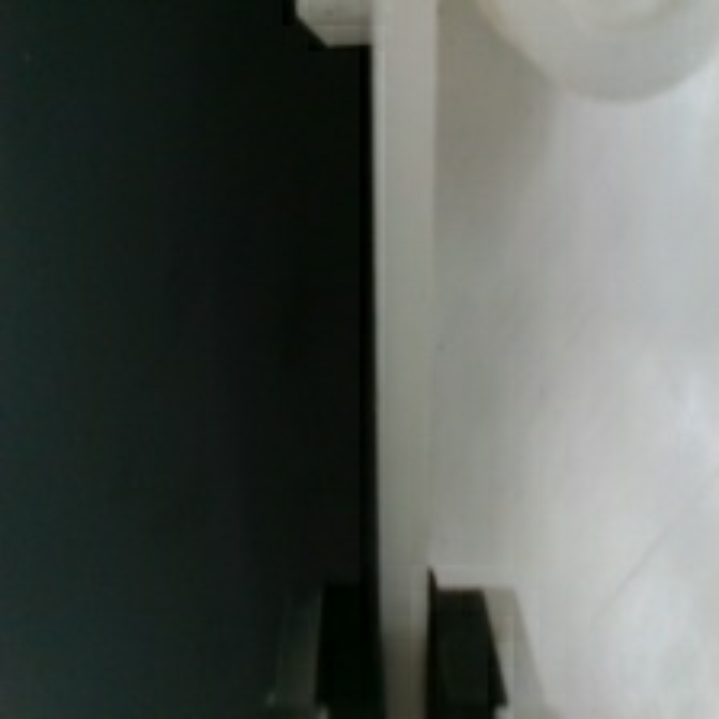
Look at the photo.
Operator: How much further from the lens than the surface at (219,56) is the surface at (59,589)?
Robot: 2.1 cm
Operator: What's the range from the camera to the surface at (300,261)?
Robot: 11.7 cm
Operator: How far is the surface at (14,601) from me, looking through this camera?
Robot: 13.6 cm
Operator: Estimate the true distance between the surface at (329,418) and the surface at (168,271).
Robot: 4.3 cm
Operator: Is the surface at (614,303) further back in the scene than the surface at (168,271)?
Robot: nope
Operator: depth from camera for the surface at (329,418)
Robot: 12.2 cm
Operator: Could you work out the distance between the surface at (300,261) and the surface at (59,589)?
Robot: 8.2 cm
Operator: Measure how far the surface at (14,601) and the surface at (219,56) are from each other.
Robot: 9.9 cm
